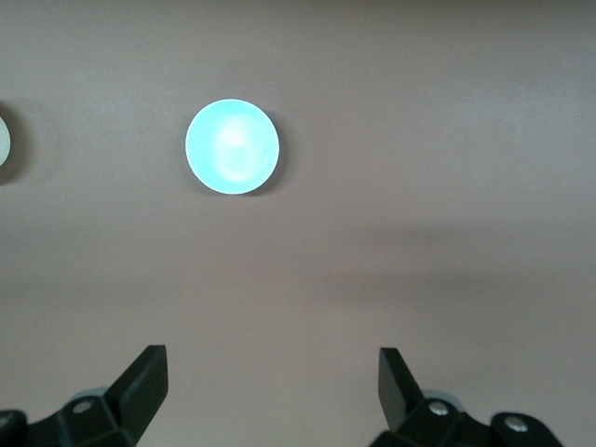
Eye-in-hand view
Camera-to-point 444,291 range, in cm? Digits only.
54.0
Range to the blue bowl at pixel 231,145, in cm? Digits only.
49.7
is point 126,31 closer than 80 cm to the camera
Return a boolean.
true
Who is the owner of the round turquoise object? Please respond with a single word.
Unknown
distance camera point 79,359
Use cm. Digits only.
55.4
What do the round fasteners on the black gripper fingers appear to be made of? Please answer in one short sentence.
They appear to be made of metal.
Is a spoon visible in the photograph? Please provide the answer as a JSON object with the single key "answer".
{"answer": "no"}
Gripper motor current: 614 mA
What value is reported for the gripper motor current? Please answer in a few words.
It is 614 mA.
